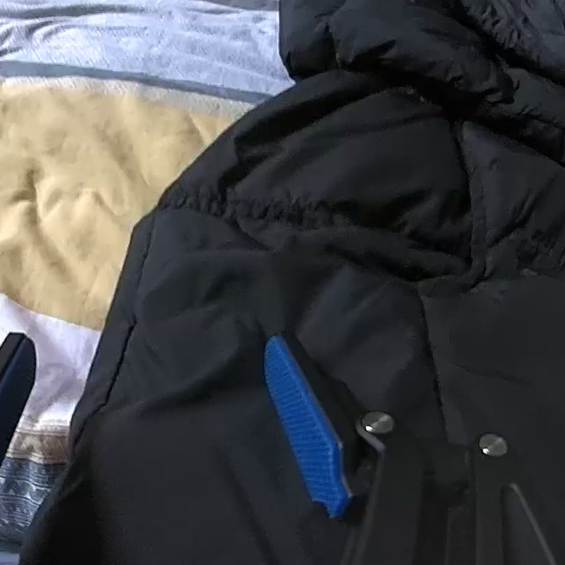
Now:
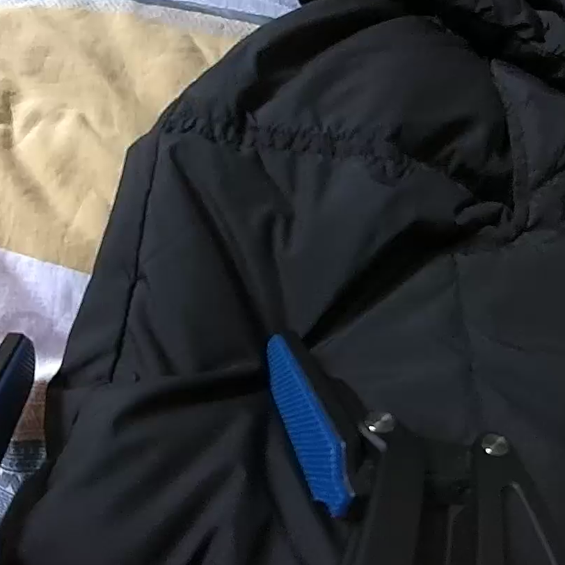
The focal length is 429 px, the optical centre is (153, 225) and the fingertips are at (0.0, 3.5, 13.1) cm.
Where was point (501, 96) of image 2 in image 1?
[466, 162]
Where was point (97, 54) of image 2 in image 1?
[108, 137]
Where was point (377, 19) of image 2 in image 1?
[354, 97]
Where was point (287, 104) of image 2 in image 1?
[262, 180]
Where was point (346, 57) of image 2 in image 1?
[321, 137]
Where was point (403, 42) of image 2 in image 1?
[375, 119]
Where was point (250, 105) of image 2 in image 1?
[230, 182]
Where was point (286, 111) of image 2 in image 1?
[261, 186]
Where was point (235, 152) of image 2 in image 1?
[218, 221]
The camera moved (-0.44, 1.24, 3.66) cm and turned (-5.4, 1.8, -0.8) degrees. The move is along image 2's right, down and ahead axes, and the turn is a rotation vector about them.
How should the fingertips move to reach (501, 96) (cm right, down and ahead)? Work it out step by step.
Match in image 1: (466, 162)
Lens distortion: too large to triangulate
Depth by eye ~ 14.2 cm
Right of the camera ~ 16.1 cm
Down from the camera ~ -6.0 cm
Offset = (right, down, depth) - fingertips = (16.1, -6.0, 14.2) - (0.0, 3.5, 13.1) = (16.1, -9.5, 1.1) cm
If I closed now, would that point be between the fingertips? no
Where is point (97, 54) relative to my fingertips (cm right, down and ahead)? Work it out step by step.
Match in image 1: (108, 137)
Lens distortion: too large to triangulate
Depth by eye ~ 21.2 cm
Right of the camera ~ -3.0 cm
Down from the camera ~ -9.0 cm
Offset = (right, down, depth) - fingertips = (-3.0, -9.0, 21.2) - (0.0, 3.5, 13.1) = (-3.0, -12.5, 8.1) cm
If I closed now, would that point be between the fingertips? no
